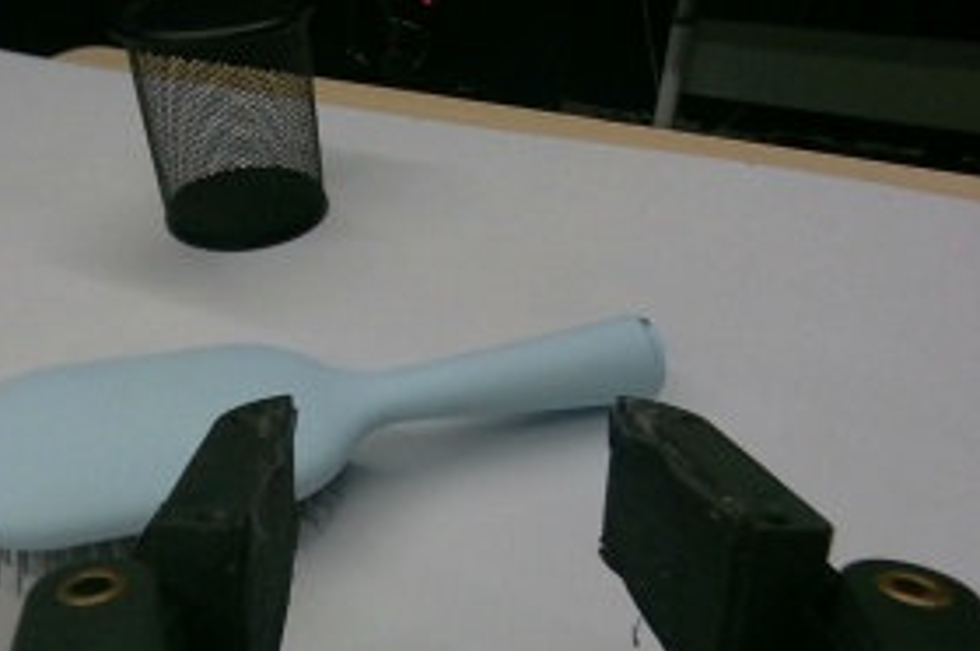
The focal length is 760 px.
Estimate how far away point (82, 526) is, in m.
0.19
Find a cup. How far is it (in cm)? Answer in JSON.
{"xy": [215, 43], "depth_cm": 30.0}
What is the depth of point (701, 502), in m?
0.07
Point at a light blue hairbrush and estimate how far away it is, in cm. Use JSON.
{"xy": [57, 460], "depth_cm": 19.6}
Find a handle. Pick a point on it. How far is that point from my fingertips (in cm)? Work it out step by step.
Where the fingertips would meet: pixel (447, 453), depth ≈ 11.2 cm
Handle: pixel (565, 369), depth ≈ 24.3 cm
Forward = object depth − fingertip depth = 24.3 − 11.2 = 13.1 cm
Right of the fingertips ≈ 4.8 cm
Down from the fingertips ≈ -1.9 cm
Straight-line distance = √(forward² + right² + down²) = √(13.1² + 4.8² + (-1.9)²) = 14.1 cm
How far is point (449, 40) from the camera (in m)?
1.63
